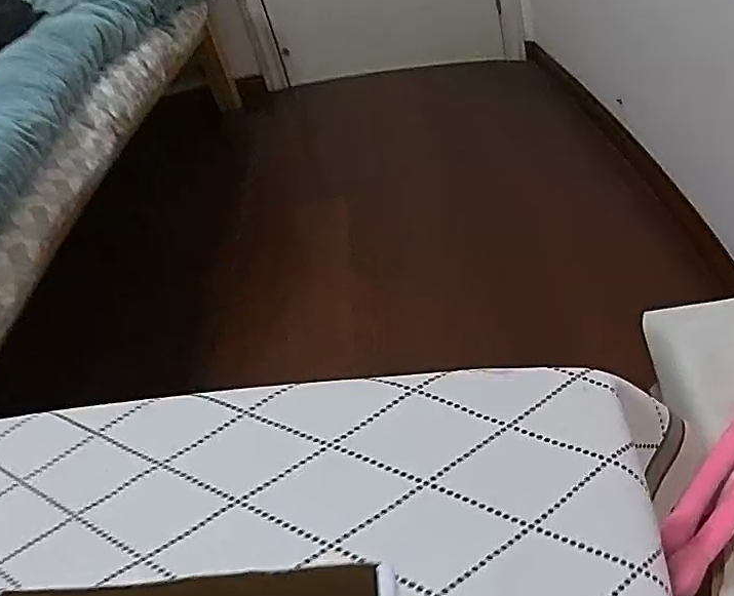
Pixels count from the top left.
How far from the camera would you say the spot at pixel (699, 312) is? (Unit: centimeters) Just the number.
72.8
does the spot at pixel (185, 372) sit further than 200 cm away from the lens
no
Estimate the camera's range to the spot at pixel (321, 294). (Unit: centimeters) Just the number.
118.8
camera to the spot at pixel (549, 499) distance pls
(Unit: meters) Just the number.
0.306
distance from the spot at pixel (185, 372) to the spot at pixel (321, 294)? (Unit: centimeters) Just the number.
29.4
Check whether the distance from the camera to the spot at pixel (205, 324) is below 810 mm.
no
